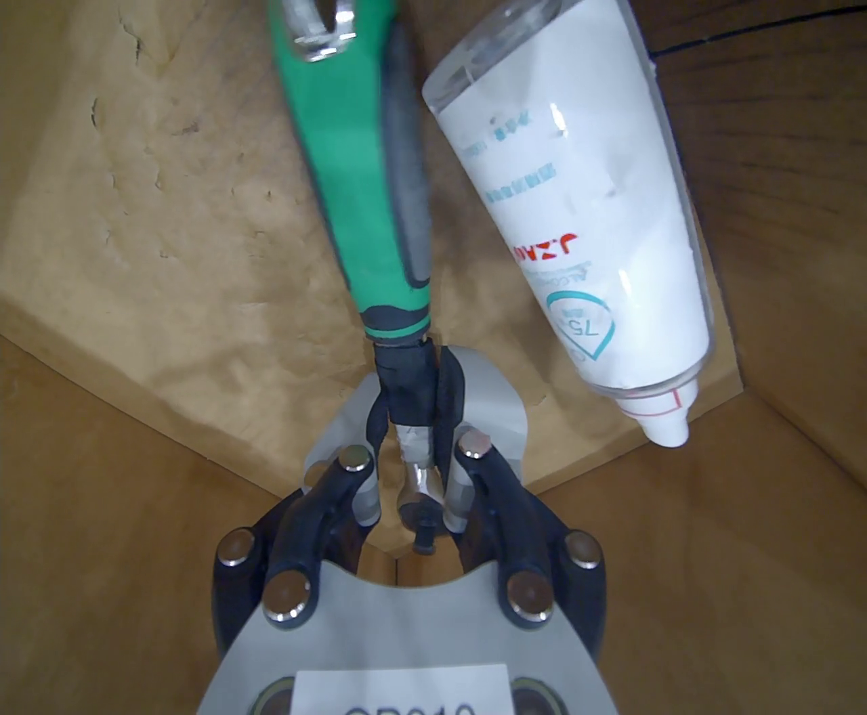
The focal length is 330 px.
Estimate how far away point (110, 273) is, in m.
0.104
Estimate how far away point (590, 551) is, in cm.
6.6
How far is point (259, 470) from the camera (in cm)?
16.2
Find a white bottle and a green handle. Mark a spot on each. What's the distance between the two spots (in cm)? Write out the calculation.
White bottle: pixel (546, 103), depth ≈ 5.5 cm
Green handle: pixel (353, 105), depth ≈ 6.1 cm
Gap in the image plane ≈ 3.5 cm
Depth gap = 6.1 - 5.5 = 0.6 cm
Distance = sqrt(gap in the image plane^2 + depth gap^2) = sqrt(3.5^2 + 0.6^2) = 3.6 cm
